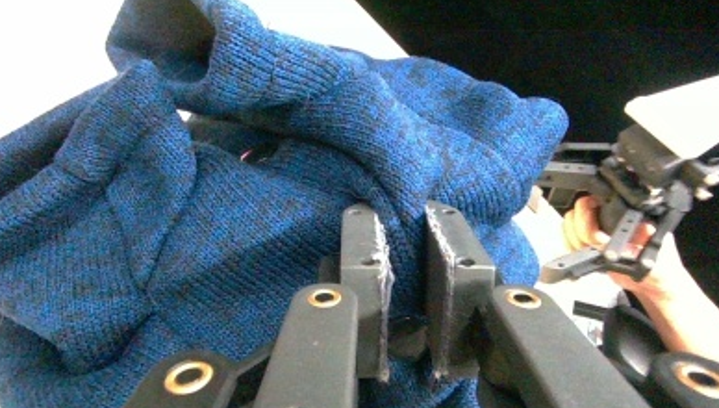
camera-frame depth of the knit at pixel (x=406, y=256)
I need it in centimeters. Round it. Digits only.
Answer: 10
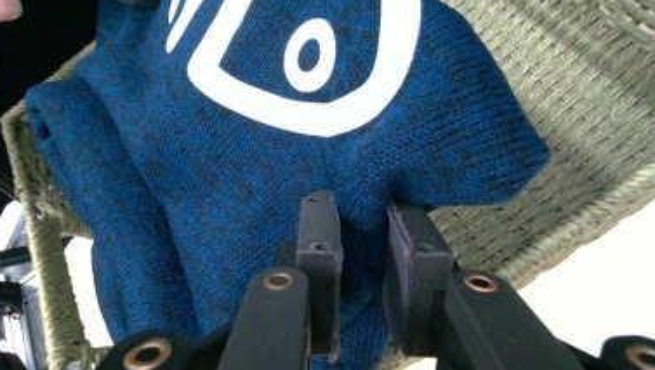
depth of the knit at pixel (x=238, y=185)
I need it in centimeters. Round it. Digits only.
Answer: 14
